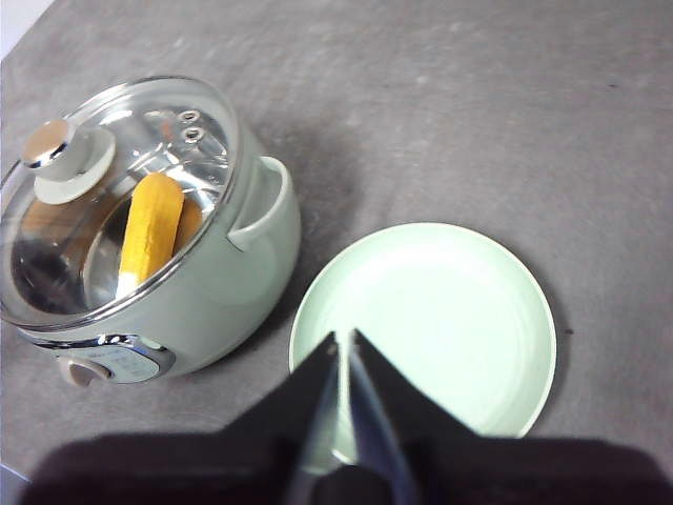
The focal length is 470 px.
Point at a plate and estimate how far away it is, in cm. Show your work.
Pixel: (449, 305)
Edge pixels: (317, 277), (555, 359)
Span in the image = √((555 - 317)² + (359 - 277)²) = 252 px
Actual span ≈ 19.4 cm
Depth = focal length · actual span / span in the image = 470 · 19.4 / 252 = 36.2 cm
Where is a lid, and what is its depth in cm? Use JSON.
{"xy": [169, 125], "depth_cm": 42.2}
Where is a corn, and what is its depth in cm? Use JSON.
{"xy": [158, 199], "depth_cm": 43.2}
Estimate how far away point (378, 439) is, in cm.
8.7
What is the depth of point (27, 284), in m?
0.37
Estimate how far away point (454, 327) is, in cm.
37.4
